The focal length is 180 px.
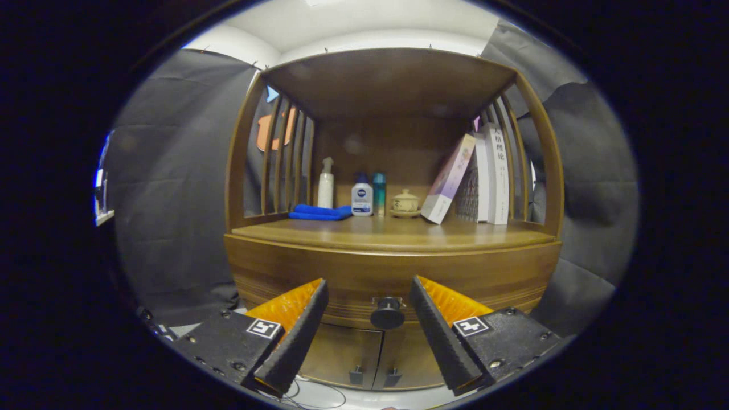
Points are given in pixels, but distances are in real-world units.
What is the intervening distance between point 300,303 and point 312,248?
0.364 feet

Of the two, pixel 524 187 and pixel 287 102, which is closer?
pixel 524 187

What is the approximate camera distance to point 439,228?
0.316m

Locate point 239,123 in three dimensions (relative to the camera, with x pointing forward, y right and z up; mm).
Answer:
(232, -236, 176)

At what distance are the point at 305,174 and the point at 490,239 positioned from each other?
0.521 metres

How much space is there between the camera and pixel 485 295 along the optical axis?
179 mm

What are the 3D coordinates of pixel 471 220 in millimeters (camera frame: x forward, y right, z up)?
(401, 250, -36)

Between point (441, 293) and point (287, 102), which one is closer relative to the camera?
point (441, 293)

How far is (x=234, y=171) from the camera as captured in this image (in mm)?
247

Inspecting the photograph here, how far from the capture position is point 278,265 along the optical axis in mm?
214

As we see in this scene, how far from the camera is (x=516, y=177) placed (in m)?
0.296

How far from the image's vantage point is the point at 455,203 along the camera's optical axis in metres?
0.527

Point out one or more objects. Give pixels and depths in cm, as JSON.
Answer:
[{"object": "closed drawer", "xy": [393, 273], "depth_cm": 19.5}]

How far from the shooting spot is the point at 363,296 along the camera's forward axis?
0.200 meters

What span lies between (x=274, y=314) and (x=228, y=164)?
0.287 metres

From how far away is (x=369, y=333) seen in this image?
19.6 centimetres

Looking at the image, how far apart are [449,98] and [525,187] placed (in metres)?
0.326

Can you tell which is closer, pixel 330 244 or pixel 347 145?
pixel 330 244
